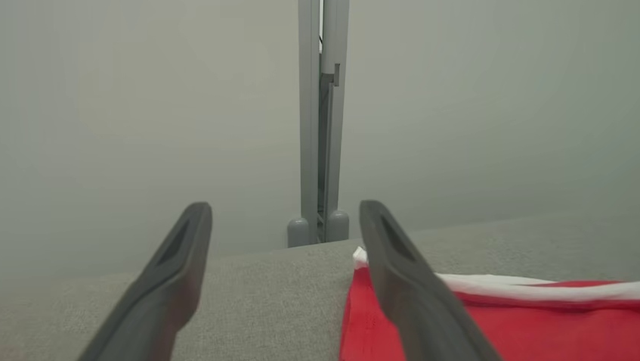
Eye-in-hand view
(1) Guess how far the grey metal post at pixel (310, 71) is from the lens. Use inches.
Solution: 22.1 inches
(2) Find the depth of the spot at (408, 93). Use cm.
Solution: 61.7 centimeters
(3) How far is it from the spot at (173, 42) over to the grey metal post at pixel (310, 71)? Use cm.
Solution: 19.8 centimeters
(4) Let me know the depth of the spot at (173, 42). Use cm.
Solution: 49.3 centimeters
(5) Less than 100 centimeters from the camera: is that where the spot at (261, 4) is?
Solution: yes
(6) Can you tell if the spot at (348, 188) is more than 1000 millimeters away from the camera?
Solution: no
